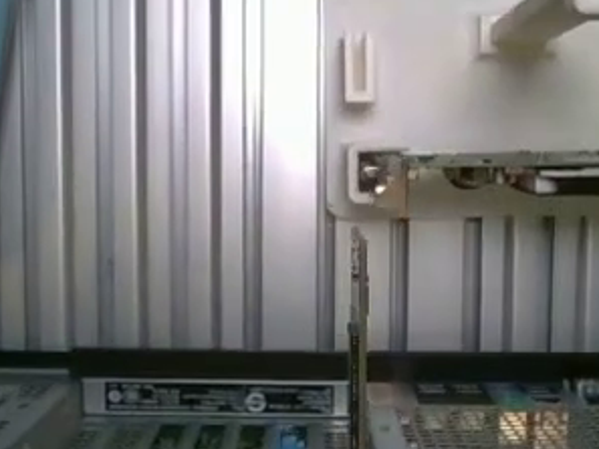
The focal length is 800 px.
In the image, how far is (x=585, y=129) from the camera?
414 millimetres

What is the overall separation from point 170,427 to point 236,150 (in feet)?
0.484

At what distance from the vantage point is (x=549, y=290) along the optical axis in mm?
430

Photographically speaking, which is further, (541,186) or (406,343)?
(406,343)

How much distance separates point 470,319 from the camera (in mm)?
430

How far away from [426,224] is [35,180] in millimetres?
213

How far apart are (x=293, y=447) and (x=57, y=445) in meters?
0.121

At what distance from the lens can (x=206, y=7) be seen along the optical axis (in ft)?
1.379

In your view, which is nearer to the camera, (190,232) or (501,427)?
(501,427)

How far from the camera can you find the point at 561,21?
322 mm

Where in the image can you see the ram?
(360,347)

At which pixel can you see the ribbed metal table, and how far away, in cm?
(166, 85), 42.3 cm

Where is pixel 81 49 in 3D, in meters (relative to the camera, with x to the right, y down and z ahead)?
(-0.116, -0.093, 0.421)

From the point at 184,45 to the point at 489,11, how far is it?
0.161m

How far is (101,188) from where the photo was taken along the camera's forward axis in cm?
42.9

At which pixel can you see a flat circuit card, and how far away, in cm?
[549, 174], 34.6 cm

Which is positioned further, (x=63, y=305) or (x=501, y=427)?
(x=63, y=305)

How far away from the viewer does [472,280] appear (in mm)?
430

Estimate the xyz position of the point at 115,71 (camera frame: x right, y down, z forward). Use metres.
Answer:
(-0.098, -0.082, 0.422)

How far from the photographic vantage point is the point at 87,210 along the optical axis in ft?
1.400
